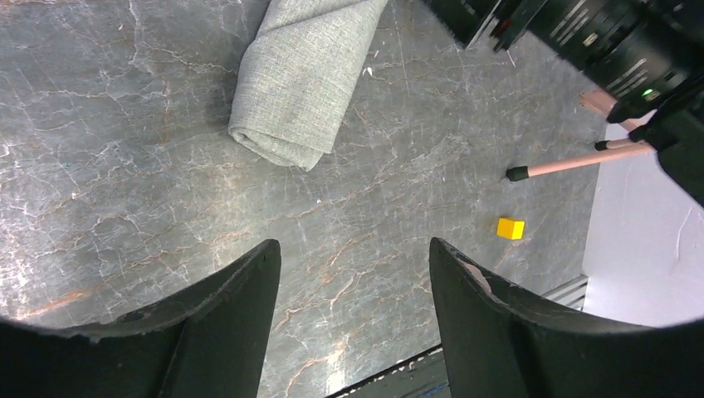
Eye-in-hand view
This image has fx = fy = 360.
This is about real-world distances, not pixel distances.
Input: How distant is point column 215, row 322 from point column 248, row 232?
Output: 21.7 centimeters
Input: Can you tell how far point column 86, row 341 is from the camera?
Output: 4.3 centimeters
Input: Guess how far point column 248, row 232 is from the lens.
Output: 28.9 centimeters
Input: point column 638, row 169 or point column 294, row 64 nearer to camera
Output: Point column 294, row 64
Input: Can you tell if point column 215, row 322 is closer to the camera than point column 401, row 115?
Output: Yep
